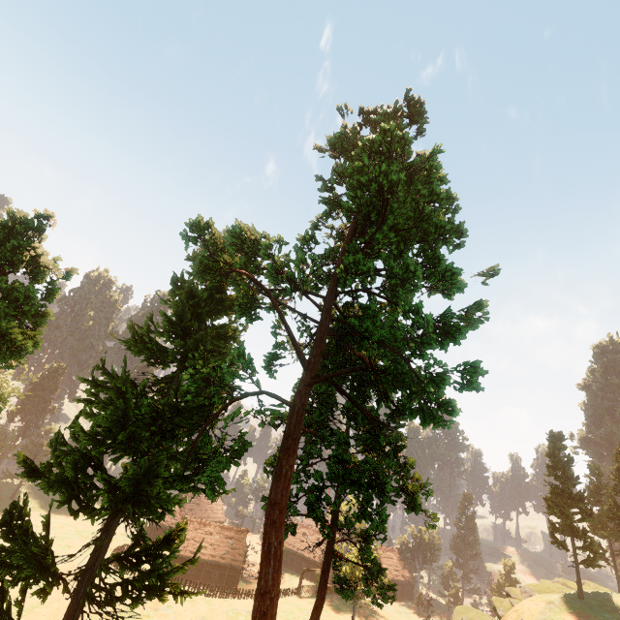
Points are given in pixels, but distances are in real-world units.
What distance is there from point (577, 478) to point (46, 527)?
4970cm

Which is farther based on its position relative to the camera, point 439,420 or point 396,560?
point 396,560

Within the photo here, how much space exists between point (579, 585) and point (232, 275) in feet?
156

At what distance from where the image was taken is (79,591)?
14430 mm

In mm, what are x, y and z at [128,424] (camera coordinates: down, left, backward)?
(5578, 8826, -15062)

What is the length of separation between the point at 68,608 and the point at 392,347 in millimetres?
19576

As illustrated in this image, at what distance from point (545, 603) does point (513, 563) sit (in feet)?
127

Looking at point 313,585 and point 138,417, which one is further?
point 313,585

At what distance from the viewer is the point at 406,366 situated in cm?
1734

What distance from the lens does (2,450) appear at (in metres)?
60.7

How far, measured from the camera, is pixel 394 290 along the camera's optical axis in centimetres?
1520

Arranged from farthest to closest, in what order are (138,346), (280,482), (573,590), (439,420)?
(573,590) > (138,346) > (439,420) > (280,482)

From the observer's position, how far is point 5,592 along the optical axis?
48.6ft

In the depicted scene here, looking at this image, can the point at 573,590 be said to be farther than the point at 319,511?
Yes

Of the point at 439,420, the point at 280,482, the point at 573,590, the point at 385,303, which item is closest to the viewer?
the point at 280,482

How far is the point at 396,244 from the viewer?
18547 millimetres

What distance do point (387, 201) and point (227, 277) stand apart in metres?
9.50

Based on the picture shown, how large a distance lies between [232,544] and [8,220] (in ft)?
211

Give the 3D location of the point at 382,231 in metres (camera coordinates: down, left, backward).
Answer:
(-3.96, -3.62, -15.56)

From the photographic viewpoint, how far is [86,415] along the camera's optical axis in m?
16.8

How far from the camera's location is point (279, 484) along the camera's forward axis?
12.1 m

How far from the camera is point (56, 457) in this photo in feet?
48.2

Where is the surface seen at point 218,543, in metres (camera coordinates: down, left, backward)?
(42.36, 16.57, -56.12)
